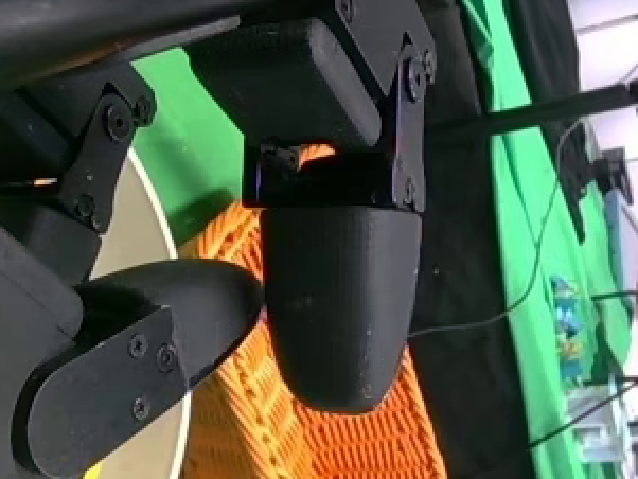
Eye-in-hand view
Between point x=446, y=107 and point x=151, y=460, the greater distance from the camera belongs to point x=446, y=107.
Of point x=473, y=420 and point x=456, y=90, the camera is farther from point x=473, y=420.
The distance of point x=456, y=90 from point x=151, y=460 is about 647 millimeters.
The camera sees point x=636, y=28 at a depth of 1728 millimeters.
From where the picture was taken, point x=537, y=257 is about 976 millimeters away.
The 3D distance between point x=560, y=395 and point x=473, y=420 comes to 109 millimeters.
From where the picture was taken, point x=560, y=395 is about 1004 millimeters away.
